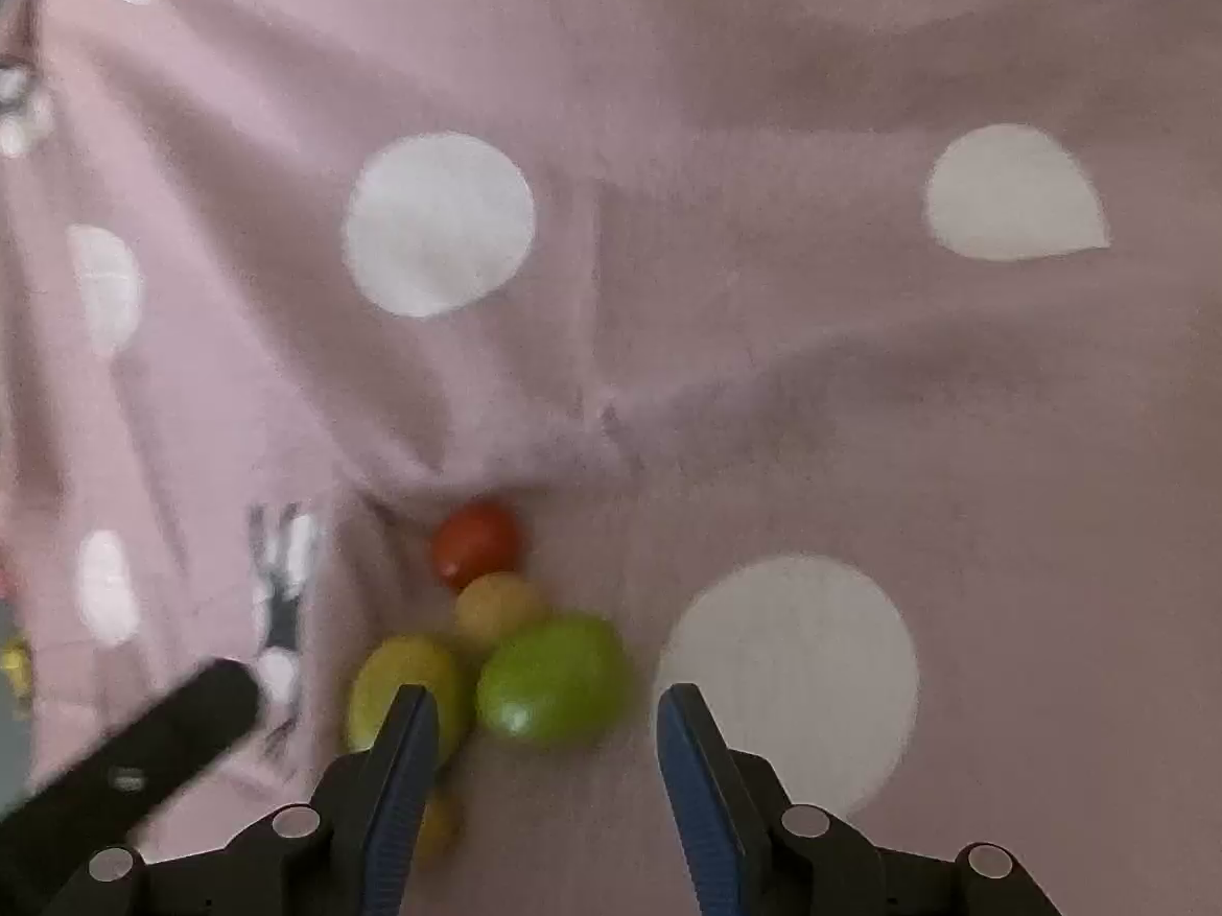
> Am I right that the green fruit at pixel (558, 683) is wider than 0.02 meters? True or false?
True.
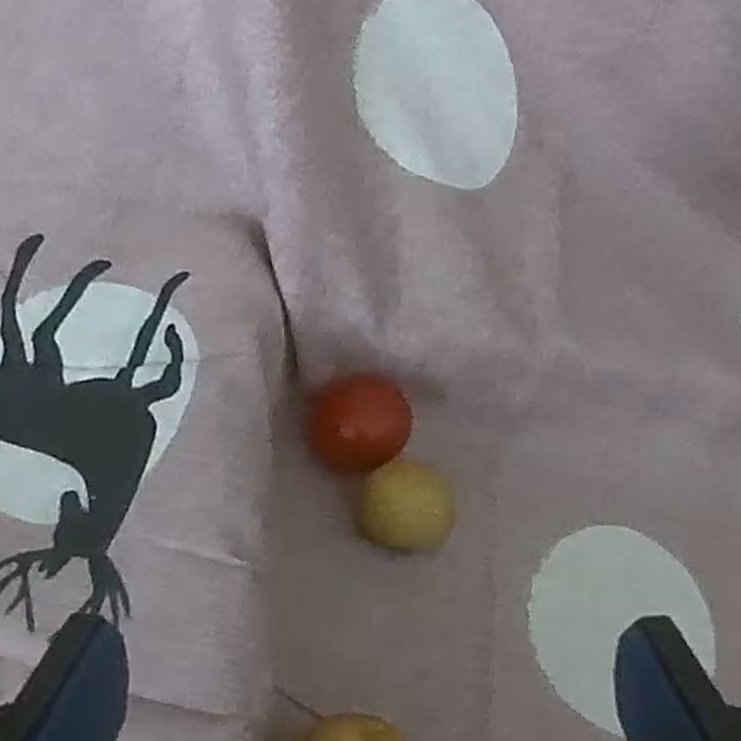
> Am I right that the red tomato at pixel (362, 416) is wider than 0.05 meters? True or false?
False.
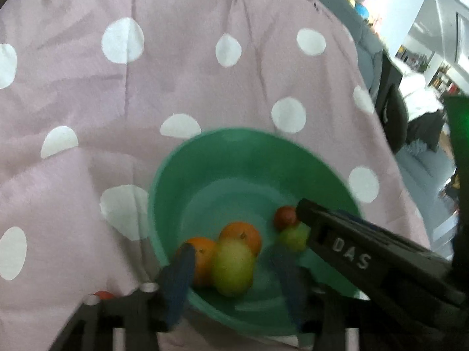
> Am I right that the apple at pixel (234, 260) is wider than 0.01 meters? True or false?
True.
